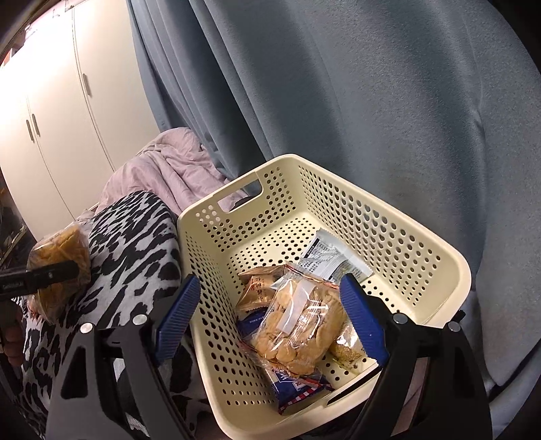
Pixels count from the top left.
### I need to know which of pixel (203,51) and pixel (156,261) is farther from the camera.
pixel (203,51)

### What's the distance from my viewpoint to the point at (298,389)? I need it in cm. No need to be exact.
14 centimeters

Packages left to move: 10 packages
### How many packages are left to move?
10 packages

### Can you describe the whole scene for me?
A cream plastic basket with small holes lies on a bed with a black and white patterned cover, holding a few wrapped packages. A grey-blue curtain hangs behind it, and white cabinet doors and a crumpled pale pink cloth are on the left. Dark gripper fingers with blue-grey pads reach in from the bottom, and another gripper at the left edge holds a clear-wrapped package.

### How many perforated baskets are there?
One

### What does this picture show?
A cream perforated basket holding several packaged items sits on a bed beside a grey-blue curtain, with gripper fingers in the foreground.

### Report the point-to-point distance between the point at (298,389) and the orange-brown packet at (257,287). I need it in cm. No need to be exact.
13 centimeters

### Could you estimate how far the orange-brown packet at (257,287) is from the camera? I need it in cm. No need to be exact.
24 centimeters

